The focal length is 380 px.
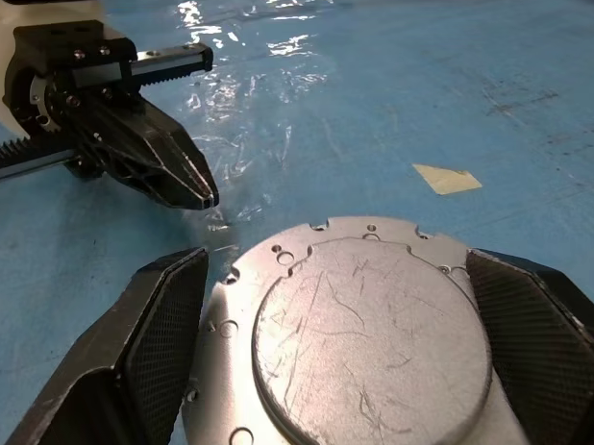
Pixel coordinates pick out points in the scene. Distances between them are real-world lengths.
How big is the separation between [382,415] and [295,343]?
0.070ft

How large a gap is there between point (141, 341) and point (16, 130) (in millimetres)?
161

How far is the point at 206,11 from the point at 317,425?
481 millimetres

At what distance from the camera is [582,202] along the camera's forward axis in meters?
0.179

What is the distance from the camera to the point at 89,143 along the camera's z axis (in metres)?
0.150

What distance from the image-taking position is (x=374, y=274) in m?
0.091

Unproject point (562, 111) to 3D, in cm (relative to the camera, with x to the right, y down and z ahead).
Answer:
(16.7, -7.0, 24.0)

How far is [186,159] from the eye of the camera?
0.141 metres

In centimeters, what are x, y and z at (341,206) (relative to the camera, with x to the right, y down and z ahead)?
(2.2, -0.8, 18.9)

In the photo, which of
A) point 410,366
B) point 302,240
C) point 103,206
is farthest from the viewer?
point 103,206

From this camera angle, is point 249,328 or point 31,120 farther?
point 31,120

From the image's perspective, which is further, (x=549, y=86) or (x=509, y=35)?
(x=509, y=35)

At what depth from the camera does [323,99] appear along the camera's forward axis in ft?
0.893

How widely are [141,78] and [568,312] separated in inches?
7.37

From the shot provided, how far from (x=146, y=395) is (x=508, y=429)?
0.067 metres

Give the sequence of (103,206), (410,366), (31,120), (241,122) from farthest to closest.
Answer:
(241,122), (103,206), (31,120), (410,366)

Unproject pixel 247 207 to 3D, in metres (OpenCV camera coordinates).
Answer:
(-0.026, -0.008, 0.196)

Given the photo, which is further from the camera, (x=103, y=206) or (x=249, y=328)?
(x=103, y=206)

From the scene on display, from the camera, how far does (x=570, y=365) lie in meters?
0.063

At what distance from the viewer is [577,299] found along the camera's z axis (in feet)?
0.222

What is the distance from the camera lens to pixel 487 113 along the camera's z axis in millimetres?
242

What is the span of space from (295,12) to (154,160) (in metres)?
0.351

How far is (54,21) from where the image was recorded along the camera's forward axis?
0.160 metres
